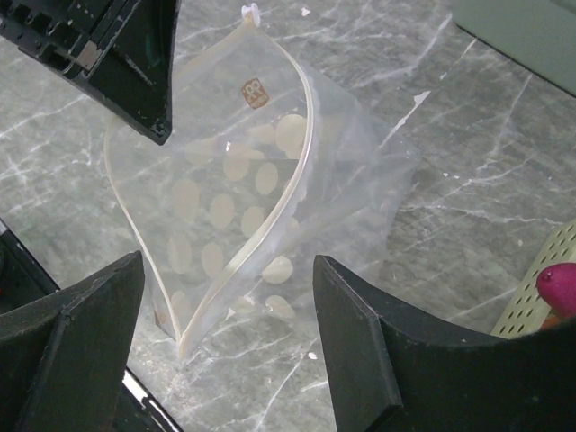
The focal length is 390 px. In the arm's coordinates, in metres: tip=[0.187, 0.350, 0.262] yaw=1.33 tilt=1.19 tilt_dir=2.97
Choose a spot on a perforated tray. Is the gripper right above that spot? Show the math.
Perforated tray: at (526, 310)
Where the gripper would land: (281, 311)
Error right in the image ≈ 0.200 m
Error up in the image ≈ -0.004 m
Image right, in the arm's axes = (cos(yaw), sin(yaw)) = (cos(1.33), sin(1.33)) = (0.238, 0.971)
Image up, in the arm's axes = (-sin(yaw), cos(yaw)) = (-0.971, 0.238)
Move = error right × image right + error up × image up = 0.200 × (0.238, 0.971) + (-0.004) × (-0.971, 0.238) = (0.051, 0.193) m
Target = tip + move = (0.187, 0.350) + (0.051, 0.193) = (0.238, 0.543) m
Distance to move = √(0.051² + 0.193²) = 0.200 m
Lined up (within 0.02 m)? 0.200 ≥ 0.02, so no
